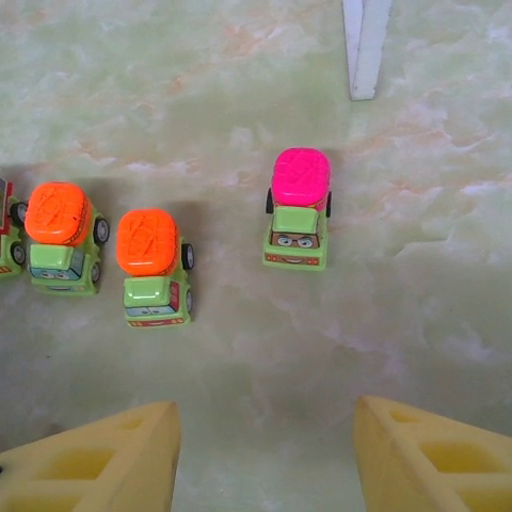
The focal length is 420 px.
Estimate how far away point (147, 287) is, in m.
0.18
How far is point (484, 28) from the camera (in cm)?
23.7
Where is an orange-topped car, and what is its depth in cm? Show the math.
Pixel: (153, 251)
Endpoints: (153, 209), (159, 326)
Span in the image = √((159 − 153)² + (326 − 209)²) = 117 px
True span ≈ 5.3 cm
Depth = focal length × true span ÷ span in the image = 420 × 5.3 ÷ 117 = 19.0 cm
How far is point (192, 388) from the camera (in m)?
0.19
